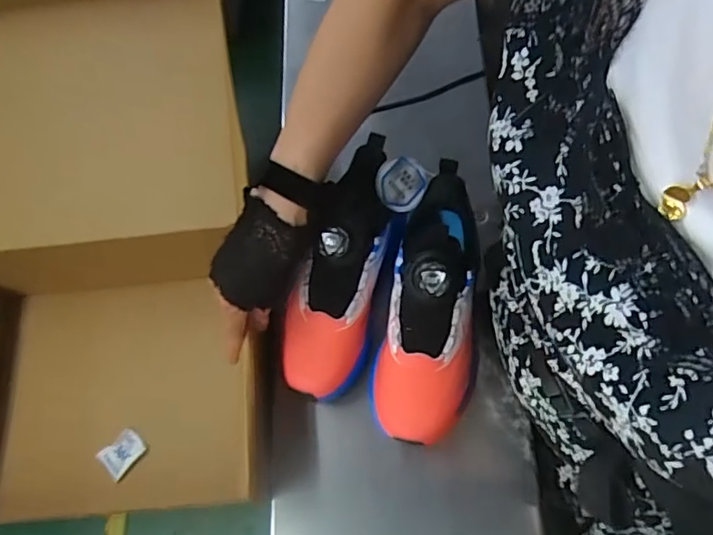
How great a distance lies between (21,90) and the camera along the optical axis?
1.746 feet

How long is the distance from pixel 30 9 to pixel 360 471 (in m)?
0.516

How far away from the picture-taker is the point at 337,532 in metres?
0.501

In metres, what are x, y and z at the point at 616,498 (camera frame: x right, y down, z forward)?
(0.172, 0.153, 0.374)

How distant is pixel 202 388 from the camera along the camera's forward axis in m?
0.575

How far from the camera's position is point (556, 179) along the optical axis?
267 millimetres

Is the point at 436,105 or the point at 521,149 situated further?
the point at 436,105

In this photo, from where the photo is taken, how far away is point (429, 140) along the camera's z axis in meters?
0.535

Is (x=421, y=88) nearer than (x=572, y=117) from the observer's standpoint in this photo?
No

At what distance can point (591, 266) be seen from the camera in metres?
0.252

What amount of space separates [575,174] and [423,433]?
28.2 cm

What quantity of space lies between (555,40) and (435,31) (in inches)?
6.89

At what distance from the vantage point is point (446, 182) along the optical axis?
489 millimetres

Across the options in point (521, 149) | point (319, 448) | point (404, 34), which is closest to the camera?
point (521, 149)

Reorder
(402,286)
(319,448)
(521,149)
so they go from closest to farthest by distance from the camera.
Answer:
(521,149)
(402,286)
(319,448)

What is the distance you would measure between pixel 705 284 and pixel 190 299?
49.1 cm

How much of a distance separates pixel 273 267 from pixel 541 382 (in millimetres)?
219

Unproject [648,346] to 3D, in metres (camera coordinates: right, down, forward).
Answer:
(0.122, 0.033, 0.235)

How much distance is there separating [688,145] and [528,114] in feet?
0.288

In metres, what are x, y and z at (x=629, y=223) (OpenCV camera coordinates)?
(0.111, -0.018, 0.229)

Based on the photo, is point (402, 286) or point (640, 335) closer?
point (640, 335)

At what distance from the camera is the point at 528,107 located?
0.271 m

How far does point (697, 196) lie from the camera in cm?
18.8
